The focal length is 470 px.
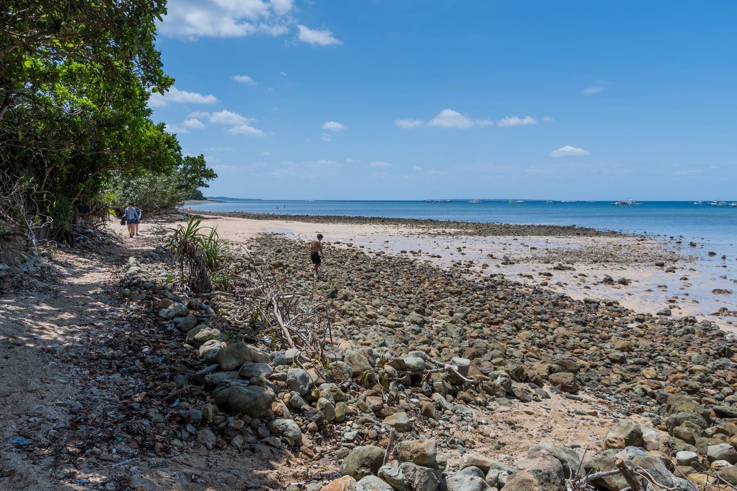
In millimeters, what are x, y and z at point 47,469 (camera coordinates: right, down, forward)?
(-2476, 1730, 3655)

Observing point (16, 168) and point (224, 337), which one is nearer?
point (224, 337)

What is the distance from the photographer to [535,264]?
73.0ft

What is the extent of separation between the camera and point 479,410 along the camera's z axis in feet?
21.2

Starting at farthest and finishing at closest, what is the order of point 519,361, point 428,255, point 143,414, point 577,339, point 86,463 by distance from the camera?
point 428,255, point 577,339, point 519,361, point 143,414, point 86,463

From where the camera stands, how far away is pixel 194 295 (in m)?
8.72

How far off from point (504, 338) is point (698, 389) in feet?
11.6

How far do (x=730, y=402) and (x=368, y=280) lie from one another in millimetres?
10195

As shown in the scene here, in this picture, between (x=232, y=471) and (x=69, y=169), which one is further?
(x=69, y=169)

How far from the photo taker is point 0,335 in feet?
19.4

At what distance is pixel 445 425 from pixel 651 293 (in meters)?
13.5

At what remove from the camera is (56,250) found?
12.5 m

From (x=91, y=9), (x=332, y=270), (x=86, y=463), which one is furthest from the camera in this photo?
(x=332, y=270)

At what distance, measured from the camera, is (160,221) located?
36.7 meters

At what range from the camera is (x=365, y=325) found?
1028 cm

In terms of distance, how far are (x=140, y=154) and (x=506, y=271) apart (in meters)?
14.7

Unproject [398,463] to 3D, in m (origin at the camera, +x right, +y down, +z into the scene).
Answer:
(0.27, 1.96, 4.22)

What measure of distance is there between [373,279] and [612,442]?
35.3ft

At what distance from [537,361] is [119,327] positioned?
284 inches

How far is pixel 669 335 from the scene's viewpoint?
11065mm

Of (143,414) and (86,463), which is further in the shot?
(143,414)

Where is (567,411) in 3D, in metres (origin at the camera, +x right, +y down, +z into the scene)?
(2.93, 2.45, 6.93)

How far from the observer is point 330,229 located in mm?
43696
